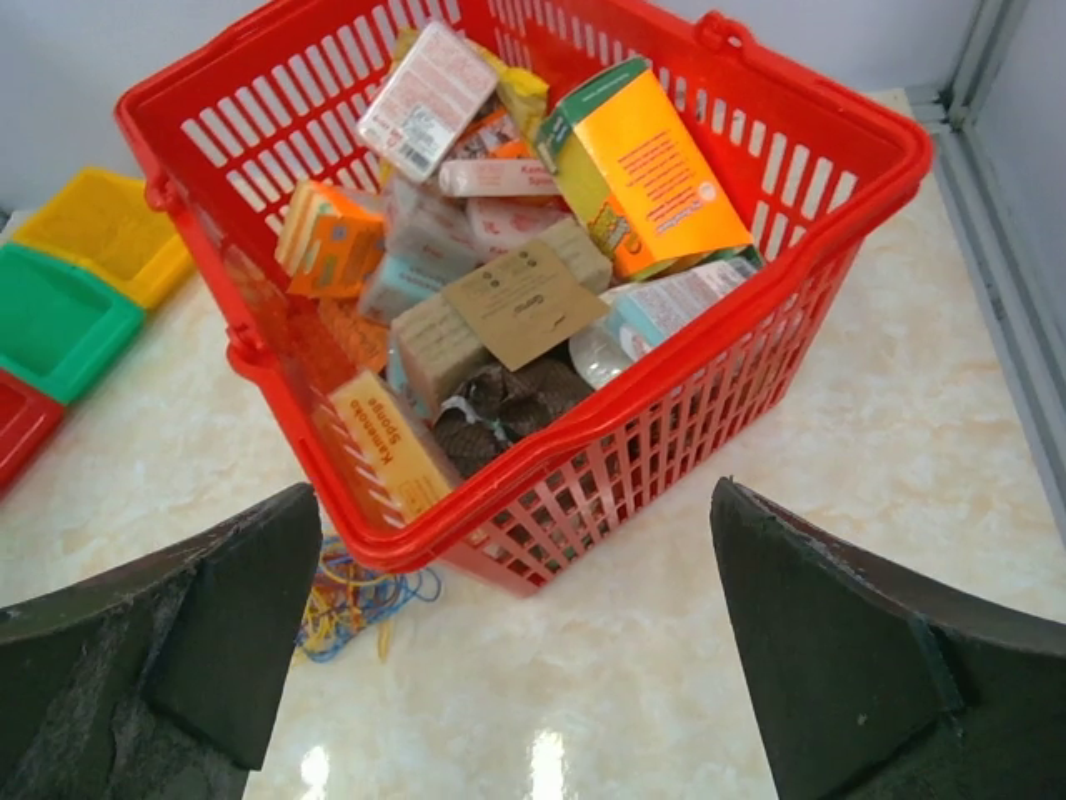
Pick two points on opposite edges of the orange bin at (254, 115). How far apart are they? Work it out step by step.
Real span ≈ 31.2 cm
Edges: (260, 386), (780, 56)
Span in pixels = √((780 - 260)² + (386 - 56)²) = 616 px
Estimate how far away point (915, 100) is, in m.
0.662
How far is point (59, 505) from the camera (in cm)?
60.5
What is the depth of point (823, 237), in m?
0.282
